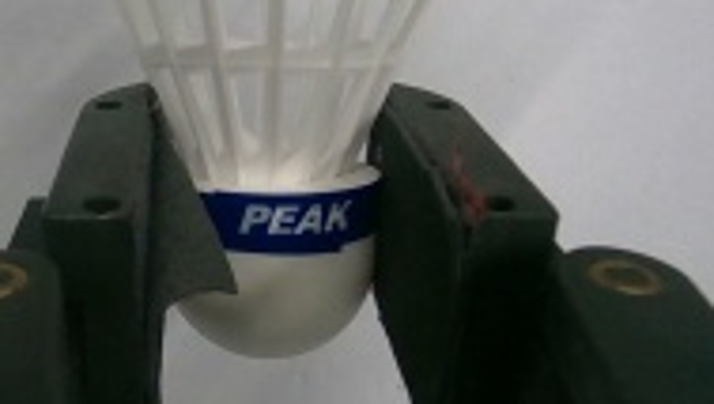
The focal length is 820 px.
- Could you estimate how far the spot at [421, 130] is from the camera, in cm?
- Its depth is about 8.7 centimeters.
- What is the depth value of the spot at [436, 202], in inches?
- 3.0 inches.
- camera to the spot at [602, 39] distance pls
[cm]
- Close to 17.8 centimeters.
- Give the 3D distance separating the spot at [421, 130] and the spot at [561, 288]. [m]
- approx 0.023 meters
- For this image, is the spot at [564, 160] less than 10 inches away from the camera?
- yes
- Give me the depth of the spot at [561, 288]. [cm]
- About 7.3 centimeters from the camera.
